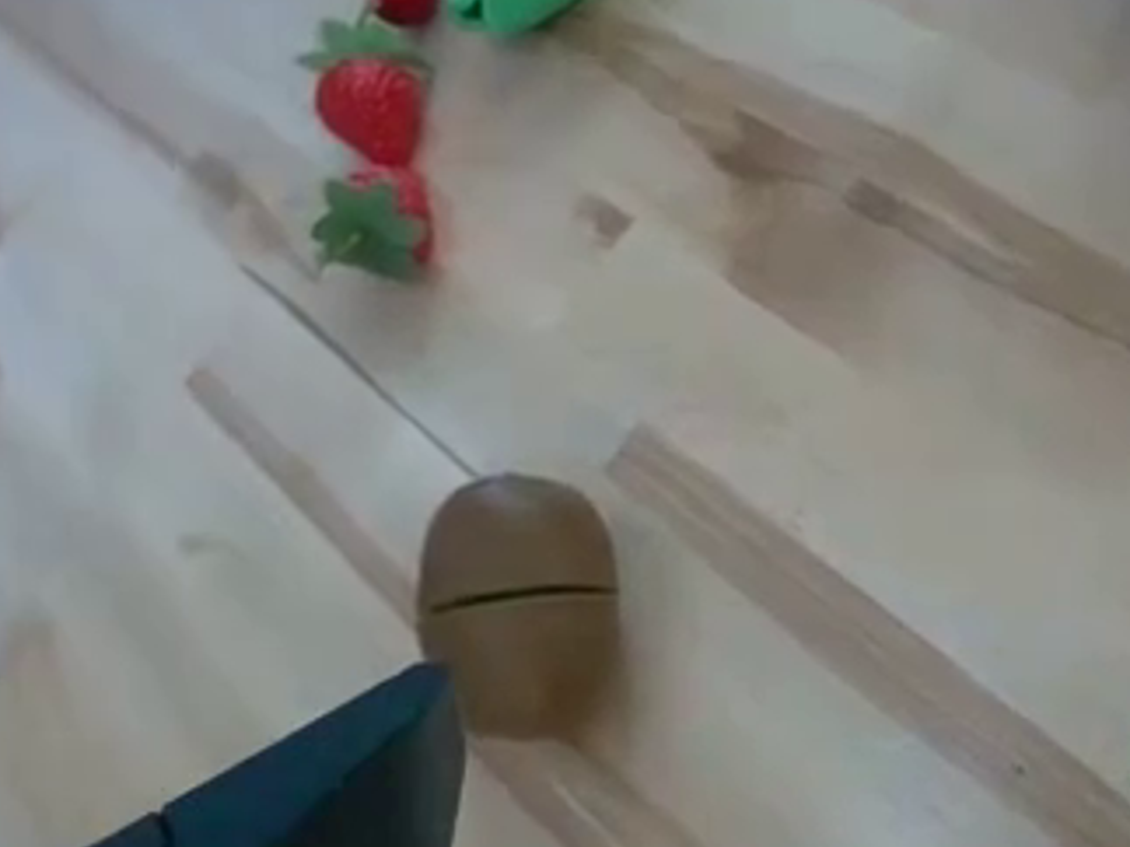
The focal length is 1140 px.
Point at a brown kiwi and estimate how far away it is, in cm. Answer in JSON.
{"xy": [519, 603], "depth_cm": 26.4}
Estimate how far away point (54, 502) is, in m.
0.39
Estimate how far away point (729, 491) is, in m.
0.30
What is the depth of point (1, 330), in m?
0.43
